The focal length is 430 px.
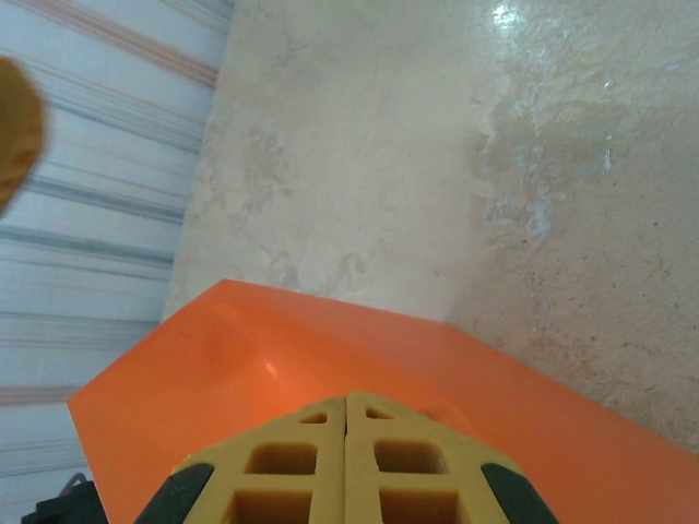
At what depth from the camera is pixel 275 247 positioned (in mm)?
431

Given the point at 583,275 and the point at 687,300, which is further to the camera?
the point at 583,275

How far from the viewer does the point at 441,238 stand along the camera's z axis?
0.278 meters

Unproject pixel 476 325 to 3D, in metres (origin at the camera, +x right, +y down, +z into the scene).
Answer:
(0.075, 0.039, 0.249)

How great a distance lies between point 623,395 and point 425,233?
14.5 cm

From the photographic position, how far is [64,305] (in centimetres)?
61.7

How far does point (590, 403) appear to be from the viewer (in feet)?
0.631

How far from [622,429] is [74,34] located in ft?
2.310

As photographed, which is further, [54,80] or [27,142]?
[54,80]

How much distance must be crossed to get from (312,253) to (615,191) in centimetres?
23.9

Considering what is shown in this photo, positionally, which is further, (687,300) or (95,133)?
(95,133)

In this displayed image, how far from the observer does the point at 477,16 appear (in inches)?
11.19

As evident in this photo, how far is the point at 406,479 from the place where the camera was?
2.38 inches

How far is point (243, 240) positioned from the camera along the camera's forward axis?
48.7cm

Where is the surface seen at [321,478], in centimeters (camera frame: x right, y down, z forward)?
(-0.4, 3.1, 6.0)

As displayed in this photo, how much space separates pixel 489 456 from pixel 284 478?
31 mm

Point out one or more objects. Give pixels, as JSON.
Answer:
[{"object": "orange paper", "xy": [262, 360]}]

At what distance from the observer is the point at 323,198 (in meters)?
0.383
